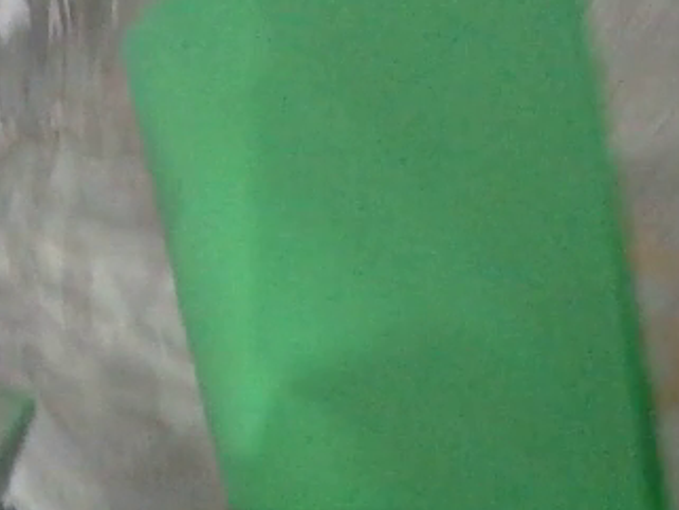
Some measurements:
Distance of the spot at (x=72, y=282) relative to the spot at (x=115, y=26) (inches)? 2.7 inches
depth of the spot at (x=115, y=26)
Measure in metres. 0.182 metres
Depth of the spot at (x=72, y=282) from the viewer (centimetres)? 21.6 centimetres
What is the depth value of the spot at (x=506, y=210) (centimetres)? 11.3 centimetres
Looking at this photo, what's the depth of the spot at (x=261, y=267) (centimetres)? 15.4 centimetres
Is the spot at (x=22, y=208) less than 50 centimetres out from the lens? yes
